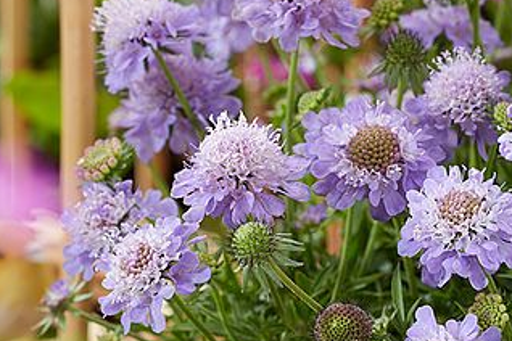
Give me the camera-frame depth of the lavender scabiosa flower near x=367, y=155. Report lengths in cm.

64.6

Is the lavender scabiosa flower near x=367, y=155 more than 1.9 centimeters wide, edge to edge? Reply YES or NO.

YES

